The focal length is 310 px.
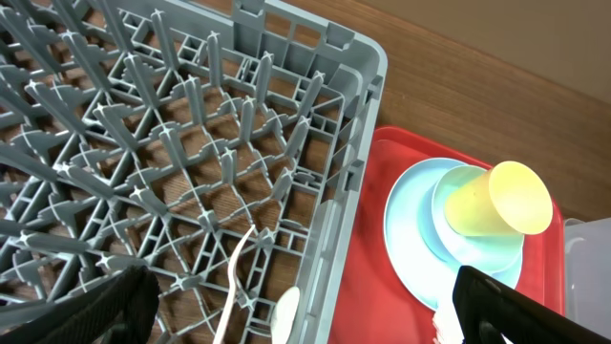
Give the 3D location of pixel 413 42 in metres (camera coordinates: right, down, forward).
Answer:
(0.163, -0.198, 0.470)

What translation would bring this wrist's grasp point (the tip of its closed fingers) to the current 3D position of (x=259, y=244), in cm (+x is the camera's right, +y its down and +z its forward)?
(-4.5, 3.6, 20.7)

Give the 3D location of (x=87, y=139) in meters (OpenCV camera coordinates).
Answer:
(-0.220, -0.033, 0.308)

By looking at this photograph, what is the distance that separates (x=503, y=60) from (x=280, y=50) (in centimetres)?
38.4

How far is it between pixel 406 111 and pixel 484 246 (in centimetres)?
19.6

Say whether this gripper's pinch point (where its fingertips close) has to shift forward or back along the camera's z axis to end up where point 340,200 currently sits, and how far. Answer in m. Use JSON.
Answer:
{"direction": "forward", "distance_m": 0.186}

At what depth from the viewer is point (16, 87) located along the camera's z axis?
0.990 ft

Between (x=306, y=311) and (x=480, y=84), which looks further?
(x=480, y=84)

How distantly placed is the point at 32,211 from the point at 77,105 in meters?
0.11

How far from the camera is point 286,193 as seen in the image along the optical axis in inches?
13.11

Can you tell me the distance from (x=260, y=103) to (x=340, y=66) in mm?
101

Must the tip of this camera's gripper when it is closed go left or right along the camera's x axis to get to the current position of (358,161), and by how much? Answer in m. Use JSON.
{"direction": "right", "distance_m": 0.046}

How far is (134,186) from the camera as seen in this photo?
292mm

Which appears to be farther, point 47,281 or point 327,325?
point 47,281

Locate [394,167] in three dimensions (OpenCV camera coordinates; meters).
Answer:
(0.111, -0.006, 0.392)

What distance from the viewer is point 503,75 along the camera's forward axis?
493 millimetres

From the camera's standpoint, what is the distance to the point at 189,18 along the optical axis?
1.119 ft

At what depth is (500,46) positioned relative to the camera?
1.574ft

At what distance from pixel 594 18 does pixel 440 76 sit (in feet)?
0.65

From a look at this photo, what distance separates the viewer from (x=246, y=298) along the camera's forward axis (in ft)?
0.94

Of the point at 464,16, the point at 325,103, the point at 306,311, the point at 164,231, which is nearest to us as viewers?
the point at 306,311

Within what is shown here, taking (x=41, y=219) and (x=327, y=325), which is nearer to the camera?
(x=327, y=325)

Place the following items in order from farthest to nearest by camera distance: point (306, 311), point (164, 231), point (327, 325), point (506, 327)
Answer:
point (164, 231) > point (306, 311) > point (327, 325) > point (506, 327)

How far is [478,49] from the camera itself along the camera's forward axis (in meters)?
0.49

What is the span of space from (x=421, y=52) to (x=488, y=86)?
119 millimetres

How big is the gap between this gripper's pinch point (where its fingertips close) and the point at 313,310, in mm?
172

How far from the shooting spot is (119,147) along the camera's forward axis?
312 mm
